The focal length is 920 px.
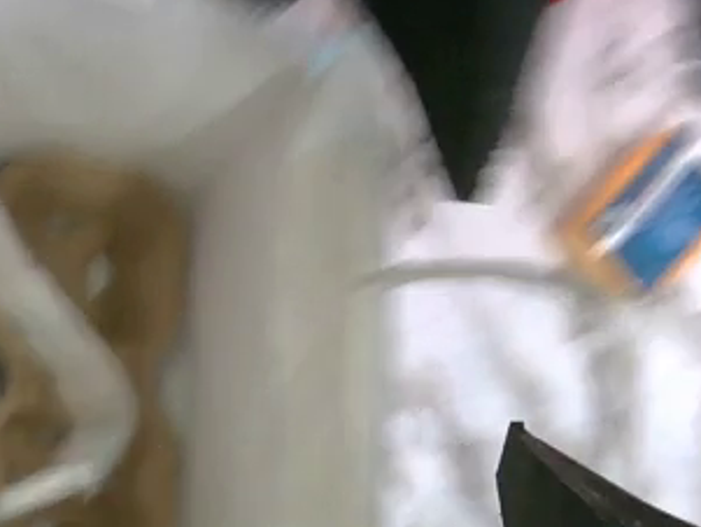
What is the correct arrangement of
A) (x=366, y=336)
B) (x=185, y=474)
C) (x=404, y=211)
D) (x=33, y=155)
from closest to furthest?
(x=366, y=336)
(x=185, y=474)
(x=33, y=155)
(x=404, y=211)

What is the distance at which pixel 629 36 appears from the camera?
65.5cm

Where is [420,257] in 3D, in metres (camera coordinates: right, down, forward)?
(0.042, -0.003, 0.576)

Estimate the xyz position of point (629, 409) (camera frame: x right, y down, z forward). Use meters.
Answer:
(0.185, 0.098, 0.620)

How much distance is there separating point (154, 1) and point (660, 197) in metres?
0.337

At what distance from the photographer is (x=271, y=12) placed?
1.815ft

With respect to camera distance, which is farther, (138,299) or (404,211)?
(404,211)

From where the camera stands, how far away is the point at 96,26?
519 millimetres

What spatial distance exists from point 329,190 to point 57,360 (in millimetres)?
216

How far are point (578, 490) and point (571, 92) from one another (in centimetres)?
54.9

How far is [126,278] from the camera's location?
1.553 feet

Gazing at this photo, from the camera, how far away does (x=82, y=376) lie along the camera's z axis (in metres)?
0.442

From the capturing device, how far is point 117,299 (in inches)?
18.76

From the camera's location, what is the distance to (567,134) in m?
0.627

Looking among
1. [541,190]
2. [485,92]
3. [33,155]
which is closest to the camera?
[485,92]

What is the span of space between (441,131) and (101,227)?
1.050 feet

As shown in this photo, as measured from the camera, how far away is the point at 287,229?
0.316 m

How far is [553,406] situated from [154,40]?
13.20 inches

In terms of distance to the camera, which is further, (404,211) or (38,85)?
(404,211)

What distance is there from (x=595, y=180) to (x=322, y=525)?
1.342 ft

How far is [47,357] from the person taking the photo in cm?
44.1

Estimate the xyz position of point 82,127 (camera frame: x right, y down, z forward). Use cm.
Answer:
(-15.0, -7.6, 50.9)

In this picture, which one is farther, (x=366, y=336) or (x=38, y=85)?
(x=38, y=85)
